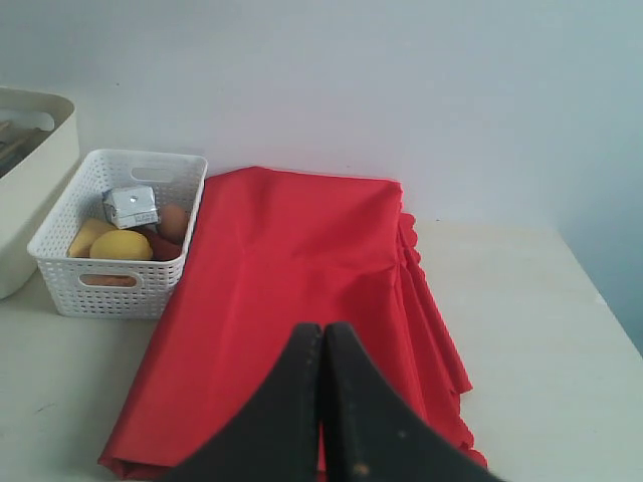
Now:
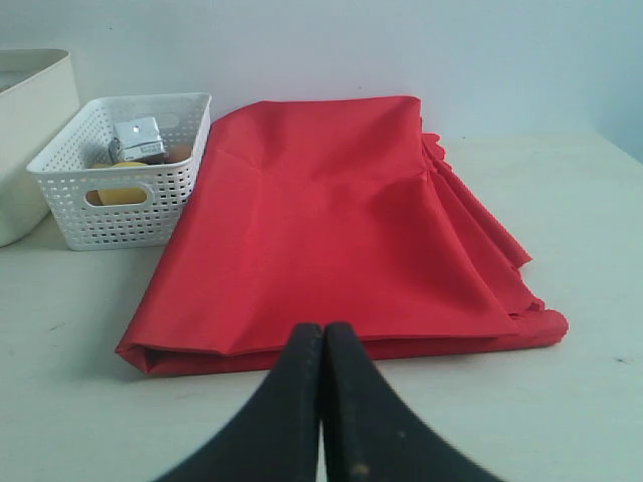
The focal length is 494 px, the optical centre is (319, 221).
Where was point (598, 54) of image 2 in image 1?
[569, 169]
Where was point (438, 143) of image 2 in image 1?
[413, 227]
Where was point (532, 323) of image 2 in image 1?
hidden
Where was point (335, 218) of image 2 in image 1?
[306, 311]
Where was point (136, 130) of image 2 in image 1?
[132, 200]
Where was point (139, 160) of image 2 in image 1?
[132, 228]
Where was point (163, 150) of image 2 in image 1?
[156, 218]
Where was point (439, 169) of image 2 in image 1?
[408, 261]
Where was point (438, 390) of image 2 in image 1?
out of view
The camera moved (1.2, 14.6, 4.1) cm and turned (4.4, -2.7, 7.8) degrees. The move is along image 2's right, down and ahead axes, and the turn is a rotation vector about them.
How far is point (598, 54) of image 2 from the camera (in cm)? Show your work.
Same point in image 1: (569, 169)
Lens distortion: small
Without the rotation = (569, 169) rotated by (-4.4, 2.7, -7.8) degrees = (590, 171)
Disparity in y = 171 - 54 = 117 px
Pixels from centre = 171 - 221 = -50 px
Depth = (focal length * move down - pixels from centre * move ahead) / disparity = (494 * 14.6 - (-50) * 4.1) / 117 = (7212.4 - (-205)) / 117 = 7417.4 / 117 = 63.4 cm
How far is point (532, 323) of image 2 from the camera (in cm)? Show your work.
Same point in image 1: hidden, so can't triangulate
Depth ~ 36.6 cm
